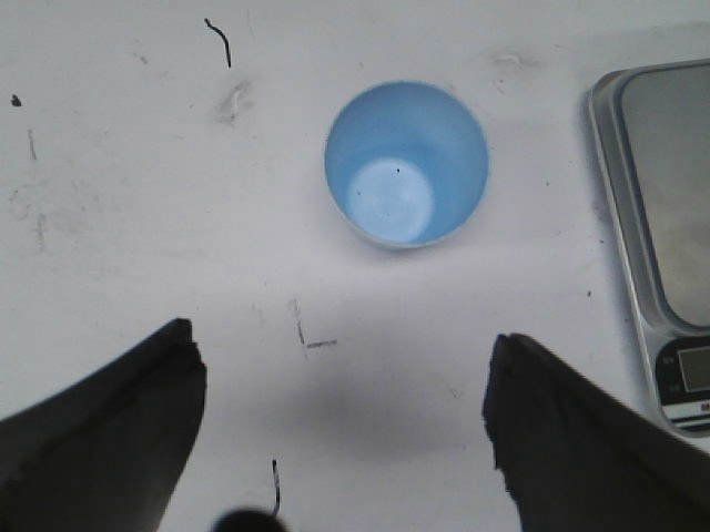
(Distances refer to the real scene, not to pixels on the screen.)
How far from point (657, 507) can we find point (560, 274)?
26.7cm

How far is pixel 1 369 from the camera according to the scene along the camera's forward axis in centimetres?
29.9

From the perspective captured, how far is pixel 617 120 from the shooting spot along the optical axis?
11.74 inches

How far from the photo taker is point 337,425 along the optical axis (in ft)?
0.987

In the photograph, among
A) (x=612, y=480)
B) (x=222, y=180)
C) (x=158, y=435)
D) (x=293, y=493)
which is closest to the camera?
(x=612, y=480)

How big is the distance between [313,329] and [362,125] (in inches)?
4.60

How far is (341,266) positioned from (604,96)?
0.579 feet

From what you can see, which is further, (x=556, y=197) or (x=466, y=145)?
(x=556, y=197)

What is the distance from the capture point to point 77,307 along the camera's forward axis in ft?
1.006

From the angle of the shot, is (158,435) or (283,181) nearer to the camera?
(158,435)

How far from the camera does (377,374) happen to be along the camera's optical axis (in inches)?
12.05

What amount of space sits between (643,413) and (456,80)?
0.222m

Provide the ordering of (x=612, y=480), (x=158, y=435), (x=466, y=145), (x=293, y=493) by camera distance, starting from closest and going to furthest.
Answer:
(x=612, y=480) → (x=158, y=435) → (x=466, y=145) → (x=293, y=493)

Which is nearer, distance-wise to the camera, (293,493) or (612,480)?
(612,480)

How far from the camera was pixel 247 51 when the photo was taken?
337 mm

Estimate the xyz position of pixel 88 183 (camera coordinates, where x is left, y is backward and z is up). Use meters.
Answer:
(0.156, -0.319, 0.034)

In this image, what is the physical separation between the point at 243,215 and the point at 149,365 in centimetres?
23.1

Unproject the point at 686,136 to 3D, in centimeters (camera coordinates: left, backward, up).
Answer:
(-17.7, -29.5, 5.6)

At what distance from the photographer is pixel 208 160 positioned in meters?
0.324

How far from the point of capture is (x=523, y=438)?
101 millimetres

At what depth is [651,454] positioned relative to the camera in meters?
0.070

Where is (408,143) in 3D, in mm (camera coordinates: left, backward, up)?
(-30, -304, 55)

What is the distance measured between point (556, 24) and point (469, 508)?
293mm
